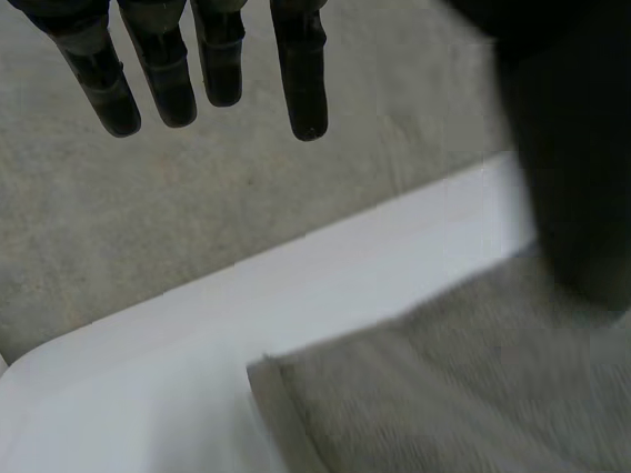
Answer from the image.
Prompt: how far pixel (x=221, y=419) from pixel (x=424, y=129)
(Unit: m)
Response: That's roughly 0.506 m.

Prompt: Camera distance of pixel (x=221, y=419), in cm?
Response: About 28.7 cm from the camera.

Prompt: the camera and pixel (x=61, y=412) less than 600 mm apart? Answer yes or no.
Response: yes

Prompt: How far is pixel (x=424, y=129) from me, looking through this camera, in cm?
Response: The camera is 64.5 cm from pixel (x=424, y=129).

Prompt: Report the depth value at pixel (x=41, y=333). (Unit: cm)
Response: Roughly 52.8 cm from the viewpoint.

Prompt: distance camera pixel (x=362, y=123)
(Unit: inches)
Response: That's 24.1 in.

